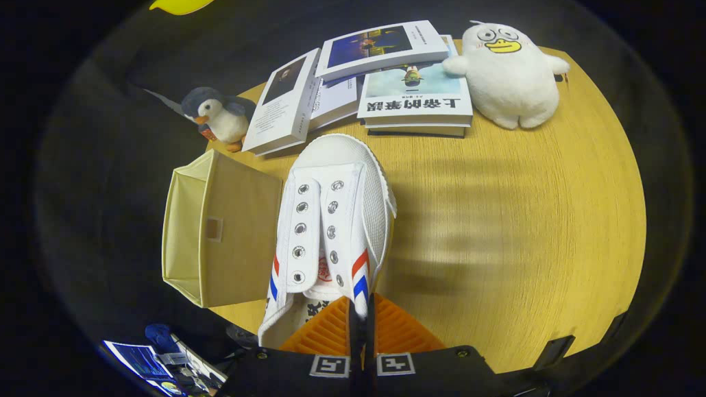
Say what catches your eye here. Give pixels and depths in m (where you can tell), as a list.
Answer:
- small penguin plush (218, 115): 0.433 m
- beige fabric storage box (218, 233): 0.293 m
- screen (143, 360)
- white canvas shoe (335, 219): 0.137 m
- wooden table (520, 240): 0.252 m
- white duck plush (508, 75): 0.198 m

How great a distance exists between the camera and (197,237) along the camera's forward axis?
0.415m

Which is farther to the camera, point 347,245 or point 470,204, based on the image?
point 470,204

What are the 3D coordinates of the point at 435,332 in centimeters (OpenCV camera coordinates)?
(12.6, 23.9, 27.3)

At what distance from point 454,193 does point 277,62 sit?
697 millimetres

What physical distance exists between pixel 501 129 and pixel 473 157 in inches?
3.13

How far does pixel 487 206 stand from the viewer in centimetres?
28.3

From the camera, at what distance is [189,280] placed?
0.359 meters

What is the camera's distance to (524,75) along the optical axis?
0.181 m

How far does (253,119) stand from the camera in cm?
44.1

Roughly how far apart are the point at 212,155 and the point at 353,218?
28.4 cm

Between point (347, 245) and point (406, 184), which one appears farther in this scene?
point (406, 184)

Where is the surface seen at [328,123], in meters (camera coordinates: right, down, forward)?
(-0.046, -0.160, 0.398)

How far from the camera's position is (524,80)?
187 millimetres

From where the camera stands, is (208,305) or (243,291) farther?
(243,291)

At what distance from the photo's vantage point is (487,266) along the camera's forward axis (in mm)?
266

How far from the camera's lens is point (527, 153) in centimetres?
26.5

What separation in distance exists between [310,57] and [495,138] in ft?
1.381
